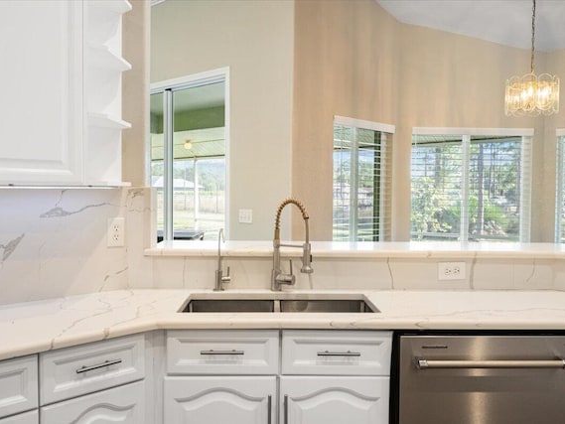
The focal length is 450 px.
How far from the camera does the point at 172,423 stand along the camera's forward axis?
1.54 m

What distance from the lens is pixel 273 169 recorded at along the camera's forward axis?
3489 millimetres

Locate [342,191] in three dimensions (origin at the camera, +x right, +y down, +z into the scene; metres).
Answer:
(0.54, -0.19, 4.00)

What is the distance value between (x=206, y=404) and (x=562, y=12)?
16.2 feet

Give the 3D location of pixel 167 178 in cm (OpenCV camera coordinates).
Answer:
(-109, -32, 424)

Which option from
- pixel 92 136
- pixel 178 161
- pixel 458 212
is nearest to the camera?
pixel 92 136

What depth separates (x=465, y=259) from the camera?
2.06m

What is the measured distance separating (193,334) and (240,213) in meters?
2.16

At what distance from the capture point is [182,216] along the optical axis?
417 cm

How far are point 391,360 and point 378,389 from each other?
4.3 inches

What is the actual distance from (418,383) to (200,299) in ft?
3.09

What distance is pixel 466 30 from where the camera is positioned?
4852 mm

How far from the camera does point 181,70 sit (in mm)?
4025

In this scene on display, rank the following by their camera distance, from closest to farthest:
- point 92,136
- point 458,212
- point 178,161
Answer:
point 92,136 < point 178,161 < point 458,212

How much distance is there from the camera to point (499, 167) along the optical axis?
5072 millimetres

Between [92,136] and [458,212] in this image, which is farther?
[458,212]

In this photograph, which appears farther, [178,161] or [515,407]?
[178,161]

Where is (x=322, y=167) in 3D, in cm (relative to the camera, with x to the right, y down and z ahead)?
(33, -37, 370)

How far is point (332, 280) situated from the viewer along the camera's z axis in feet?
6.71

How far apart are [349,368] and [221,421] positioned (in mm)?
475

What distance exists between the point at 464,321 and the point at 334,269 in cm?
65

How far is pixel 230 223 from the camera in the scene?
3.70 metres

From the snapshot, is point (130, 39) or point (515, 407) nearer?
point (515, 407)
